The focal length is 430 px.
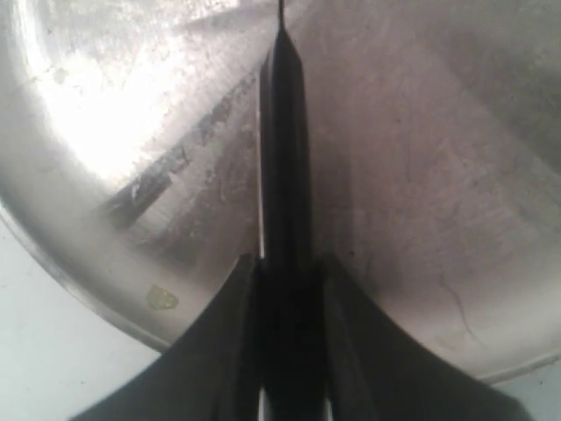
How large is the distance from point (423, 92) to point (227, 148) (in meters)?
0.058

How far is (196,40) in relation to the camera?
12.2 cm

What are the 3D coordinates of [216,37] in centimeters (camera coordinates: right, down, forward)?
(-1.8, -4.3, 12.2)

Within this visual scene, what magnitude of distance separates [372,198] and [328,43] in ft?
0.152

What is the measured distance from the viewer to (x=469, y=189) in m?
0.125

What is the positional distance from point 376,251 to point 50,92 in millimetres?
107

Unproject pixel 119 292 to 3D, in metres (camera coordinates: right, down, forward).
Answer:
(-0.048, 0.031, 0.130)

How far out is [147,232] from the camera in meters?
0.129

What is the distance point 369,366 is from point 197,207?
0.073 metres

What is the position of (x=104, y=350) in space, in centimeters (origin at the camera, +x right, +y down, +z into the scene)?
(-5.8, 5.3, 14.4)

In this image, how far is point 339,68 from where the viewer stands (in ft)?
0.400

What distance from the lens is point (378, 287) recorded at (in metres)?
0.131

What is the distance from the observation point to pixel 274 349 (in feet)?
0.361

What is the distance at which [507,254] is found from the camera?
12.6cm

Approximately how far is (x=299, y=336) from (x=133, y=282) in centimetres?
5.3

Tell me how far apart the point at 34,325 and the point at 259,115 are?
0.102 metres

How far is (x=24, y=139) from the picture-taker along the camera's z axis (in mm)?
128

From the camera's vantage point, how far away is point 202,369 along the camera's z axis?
7.1cm
